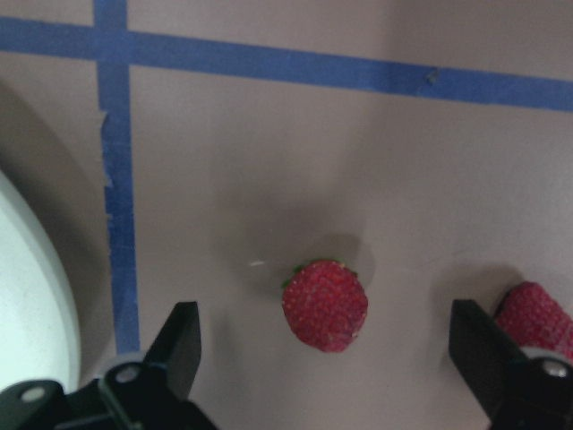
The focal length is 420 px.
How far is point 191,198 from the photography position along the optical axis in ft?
0.480

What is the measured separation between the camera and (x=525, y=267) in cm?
16.7

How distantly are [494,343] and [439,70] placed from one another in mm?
84

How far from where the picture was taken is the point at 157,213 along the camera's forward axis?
14.8 cm

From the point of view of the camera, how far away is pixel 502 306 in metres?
0.174

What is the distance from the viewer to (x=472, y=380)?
0.127m

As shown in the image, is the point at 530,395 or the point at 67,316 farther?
the point at 67,316

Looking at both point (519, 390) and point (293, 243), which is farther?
point (293, 243)

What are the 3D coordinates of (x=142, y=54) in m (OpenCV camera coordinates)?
(-0.046, -0.048, 0.126)

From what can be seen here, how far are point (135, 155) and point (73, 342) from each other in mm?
68

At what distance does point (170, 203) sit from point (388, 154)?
3.05 inches

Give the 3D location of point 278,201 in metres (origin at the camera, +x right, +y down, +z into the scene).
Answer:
(-0.005, -0.004, 0.149)

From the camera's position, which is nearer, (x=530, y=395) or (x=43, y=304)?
(x=530, y=395)

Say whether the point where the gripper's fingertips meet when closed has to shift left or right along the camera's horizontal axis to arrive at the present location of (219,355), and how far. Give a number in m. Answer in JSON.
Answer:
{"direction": "left", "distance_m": 0.043}

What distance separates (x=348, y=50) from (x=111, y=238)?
10.4 cm

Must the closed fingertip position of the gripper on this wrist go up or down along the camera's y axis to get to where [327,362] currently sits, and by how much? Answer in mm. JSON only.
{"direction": "down", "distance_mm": 26}

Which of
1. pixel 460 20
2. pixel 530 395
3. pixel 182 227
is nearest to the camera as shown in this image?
pixel 530 395

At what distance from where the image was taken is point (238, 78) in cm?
13.0

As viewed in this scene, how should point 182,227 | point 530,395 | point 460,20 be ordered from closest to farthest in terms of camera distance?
point 530,395 < point 460,20 < point 182,227

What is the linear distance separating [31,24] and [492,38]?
13.8 cm

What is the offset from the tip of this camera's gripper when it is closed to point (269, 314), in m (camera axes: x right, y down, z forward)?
(-0.021, 0.002, 0.011)

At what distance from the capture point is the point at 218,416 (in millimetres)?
192

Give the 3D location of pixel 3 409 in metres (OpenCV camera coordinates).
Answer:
(-0.061, 0.041, 0.088)

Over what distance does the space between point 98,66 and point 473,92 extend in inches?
4.65

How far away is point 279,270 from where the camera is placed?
0.161 metres

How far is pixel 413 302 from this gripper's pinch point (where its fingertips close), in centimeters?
3.9

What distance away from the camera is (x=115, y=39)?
0.124m
